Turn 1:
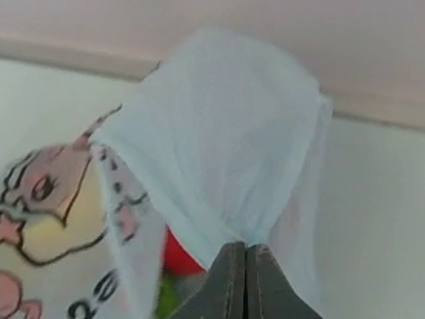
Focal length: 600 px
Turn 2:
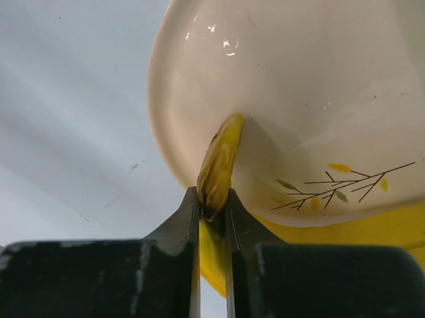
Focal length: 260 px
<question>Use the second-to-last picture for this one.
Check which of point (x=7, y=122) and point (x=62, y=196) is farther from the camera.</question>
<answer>point (x=7, y=122)</answer>
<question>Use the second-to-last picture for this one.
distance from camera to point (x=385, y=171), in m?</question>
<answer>0.508</answer>
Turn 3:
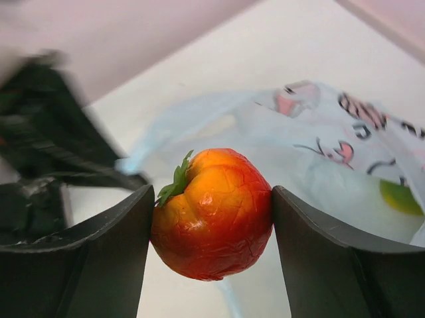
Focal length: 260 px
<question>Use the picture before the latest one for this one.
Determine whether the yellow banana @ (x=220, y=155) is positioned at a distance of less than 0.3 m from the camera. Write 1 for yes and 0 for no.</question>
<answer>1</answer>
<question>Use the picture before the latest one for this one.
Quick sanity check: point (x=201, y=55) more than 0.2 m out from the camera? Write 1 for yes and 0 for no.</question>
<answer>0</answer>
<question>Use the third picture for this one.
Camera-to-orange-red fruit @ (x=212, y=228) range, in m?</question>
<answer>0.122</answer>
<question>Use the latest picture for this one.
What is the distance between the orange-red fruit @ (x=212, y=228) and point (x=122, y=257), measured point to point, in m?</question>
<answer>0.043</answer>
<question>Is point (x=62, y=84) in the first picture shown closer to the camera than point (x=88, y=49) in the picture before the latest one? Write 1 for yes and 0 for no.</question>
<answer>0</answer>
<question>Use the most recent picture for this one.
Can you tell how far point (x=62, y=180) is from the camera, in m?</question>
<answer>0.234</answer>
